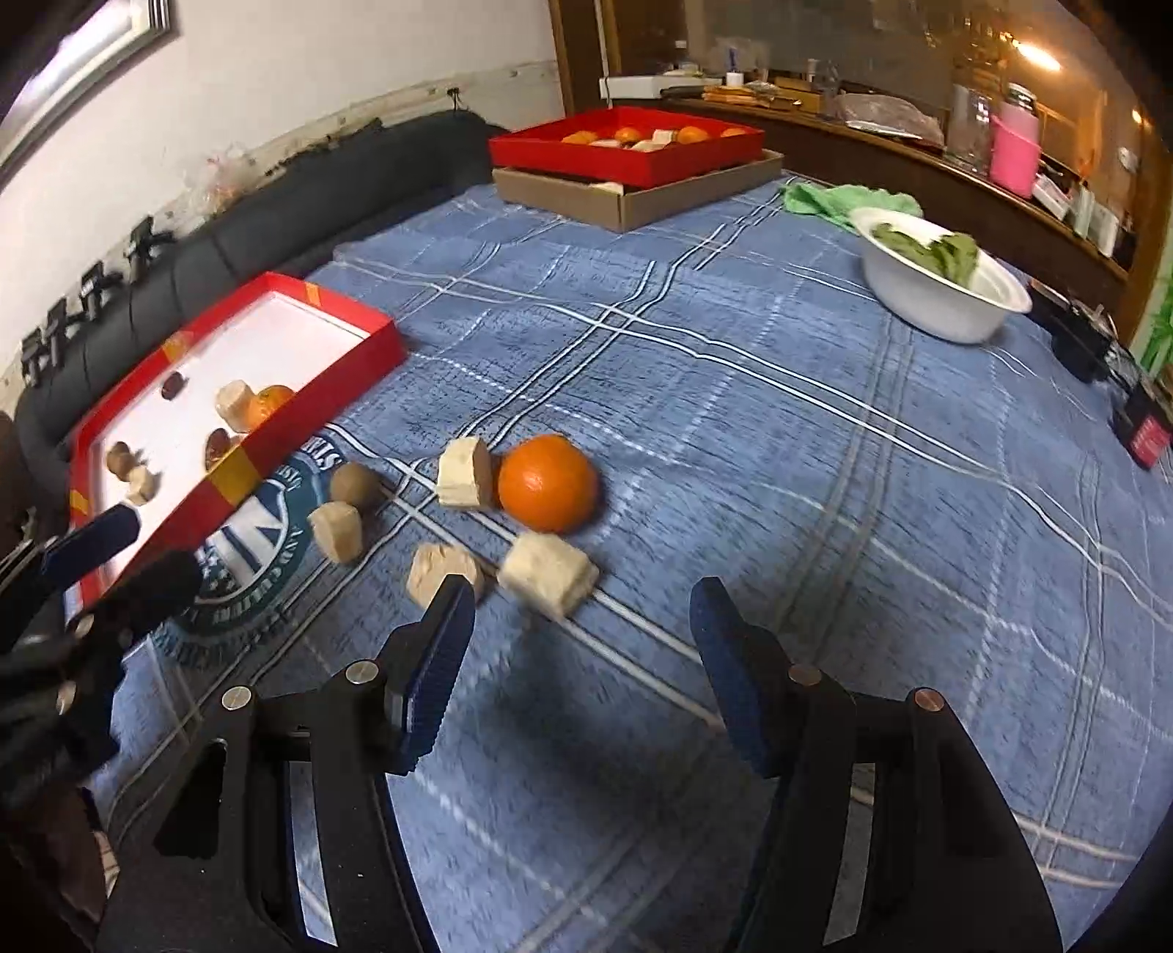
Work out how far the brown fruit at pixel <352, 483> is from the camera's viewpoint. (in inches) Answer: 6.7 inches.
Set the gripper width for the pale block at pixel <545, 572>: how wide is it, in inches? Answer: 1.1 inches.
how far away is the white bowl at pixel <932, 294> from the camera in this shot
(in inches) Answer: 7.8 inches.
